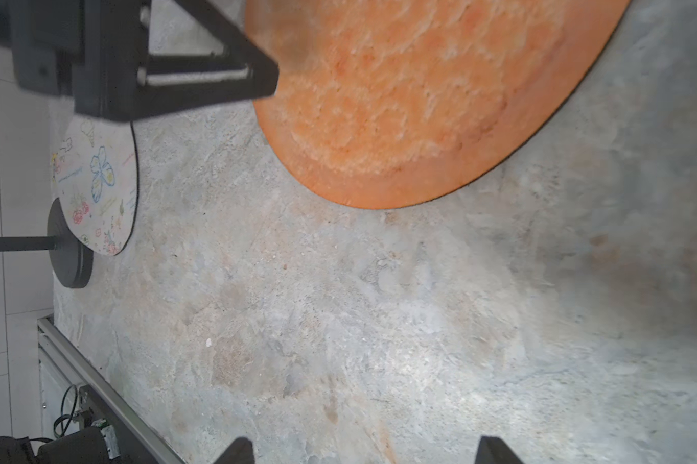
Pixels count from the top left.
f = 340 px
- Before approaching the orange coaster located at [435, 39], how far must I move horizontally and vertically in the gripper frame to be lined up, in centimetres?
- 3.1 centimetres to the right and 9.9 centimetres up
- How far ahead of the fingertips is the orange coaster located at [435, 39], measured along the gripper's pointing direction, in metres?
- 0.128 metres
